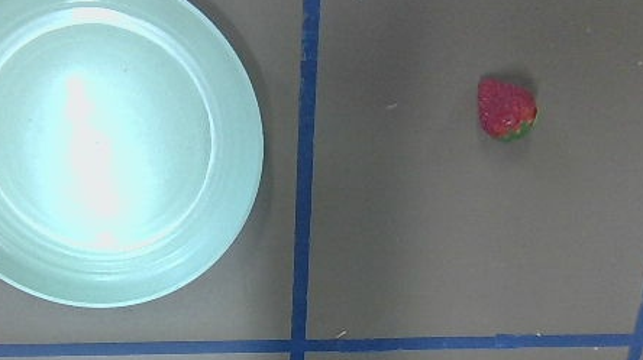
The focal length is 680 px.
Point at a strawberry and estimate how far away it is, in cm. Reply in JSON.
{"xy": [506, 109], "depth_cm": 38.4}
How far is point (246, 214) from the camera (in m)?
0.41
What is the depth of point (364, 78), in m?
0.40
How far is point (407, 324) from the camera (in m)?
0.46
